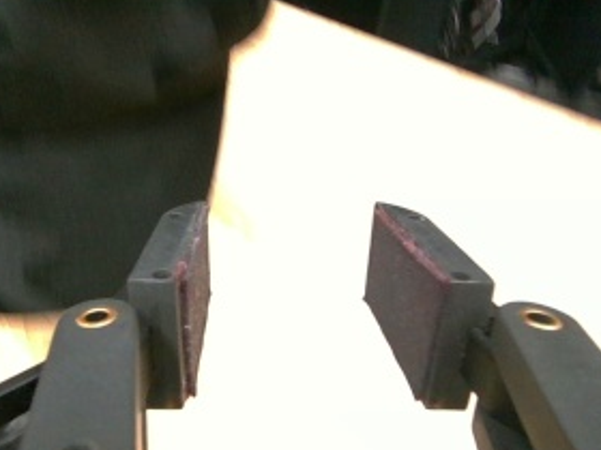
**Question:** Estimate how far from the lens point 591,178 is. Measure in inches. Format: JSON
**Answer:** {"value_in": 15.0}

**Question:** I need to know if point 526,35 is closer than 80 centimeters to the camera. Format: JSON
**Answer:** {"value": false}

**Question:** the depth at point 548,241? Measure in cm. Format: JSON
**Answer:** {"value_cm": 32.8}

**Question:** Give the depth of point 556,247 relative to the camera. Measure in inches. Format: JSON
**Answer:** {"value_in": 12.8}

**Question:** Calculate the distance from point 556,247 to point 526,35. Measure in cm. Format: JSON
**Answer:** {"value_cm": 174.9}

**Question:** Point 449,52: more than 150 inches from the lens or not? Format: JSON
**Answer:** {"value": false}

